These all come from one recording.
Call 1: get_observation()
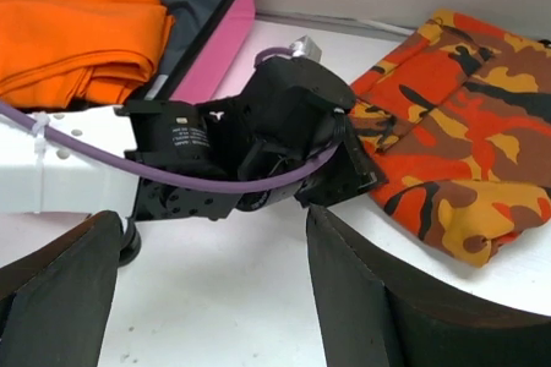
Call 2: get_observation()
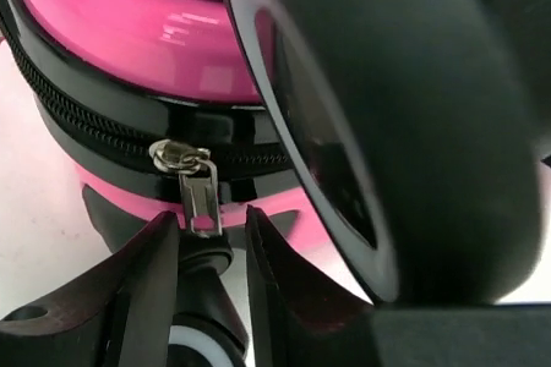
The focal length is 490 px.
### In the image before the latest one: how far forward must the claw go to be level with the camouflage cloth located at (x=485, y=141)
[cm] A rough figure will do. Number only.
25

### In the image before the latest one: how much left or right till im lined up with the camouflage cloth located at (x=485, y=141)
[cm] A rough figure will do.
right by 27

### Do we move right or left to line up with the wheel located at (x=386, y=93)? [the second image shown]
right

